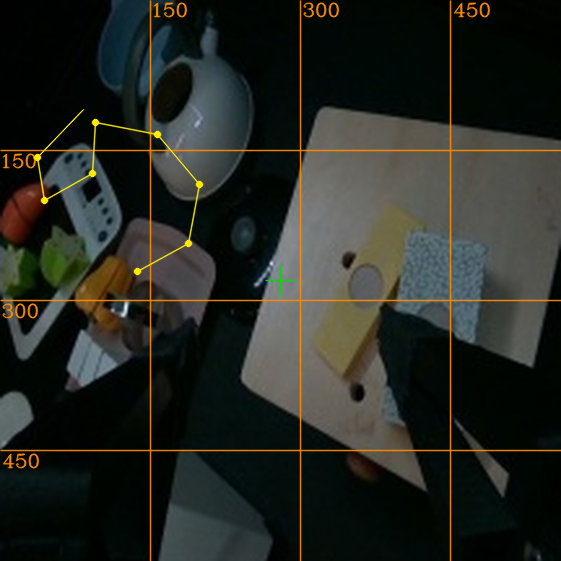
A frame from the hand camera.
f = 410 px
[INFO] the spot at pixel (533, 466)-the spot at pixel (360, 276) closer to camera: The spot at pixel (533, 466).
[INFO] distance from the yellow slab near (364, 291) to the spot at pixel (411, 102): 0.204 m.
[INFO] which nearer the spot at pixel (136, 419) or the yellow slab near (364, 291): The spot at pixel (136, 419).
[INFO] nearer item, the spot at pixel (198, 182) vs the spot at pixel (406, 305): The spot at pixel (406, 305).
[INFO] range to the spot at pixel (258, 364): 0.250 m.
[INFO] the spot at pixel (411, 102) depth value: 0.368 m.
